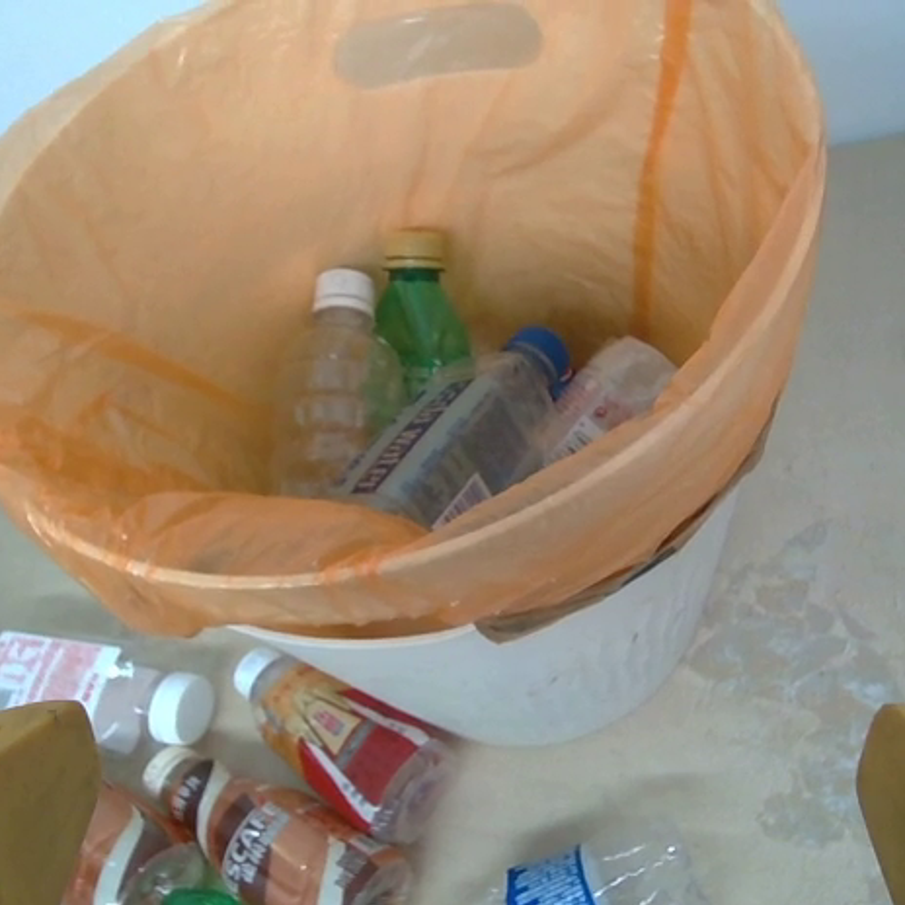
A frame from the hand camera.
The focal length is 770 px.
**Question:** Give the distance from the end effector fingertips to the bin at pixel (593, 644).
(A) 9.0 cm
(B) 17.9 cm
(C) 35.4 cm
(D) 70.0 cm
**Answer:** (B) 17.9 cm

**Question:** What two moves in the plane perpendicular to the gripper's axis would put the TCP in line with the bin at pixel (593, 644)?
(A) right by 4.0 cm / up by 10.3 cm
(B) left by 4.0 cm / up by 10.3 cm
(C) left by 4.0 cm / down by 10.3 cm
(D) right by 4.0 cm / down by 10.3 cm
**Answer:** (D) right by 4.0 cm / down by 10.3 cm

